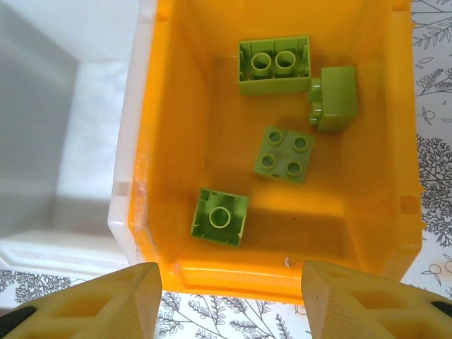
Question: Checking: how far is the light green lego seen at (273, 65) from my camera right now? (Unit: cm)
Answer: The light green lego seen at (273, 65) sits 18.4 centimetres from the camera.

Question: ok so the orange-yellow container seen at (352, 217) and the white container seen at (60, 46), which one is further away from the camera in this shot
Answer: Of the two, the orange-yellow container seen at (352, 217) and the white container seen at (60, 46), the farther is the white container.

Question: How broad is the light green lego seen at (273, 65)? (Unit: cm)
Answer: The physical width of the light green lego seen at (273, 65) comes out to 4.7 centimetres.

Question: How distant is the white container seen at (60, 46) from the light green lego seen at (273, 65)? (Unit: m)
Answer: A straight line from the light green lego seen at (273, 65) to the white container seen at (60, 46) would be 0.167 metres long.

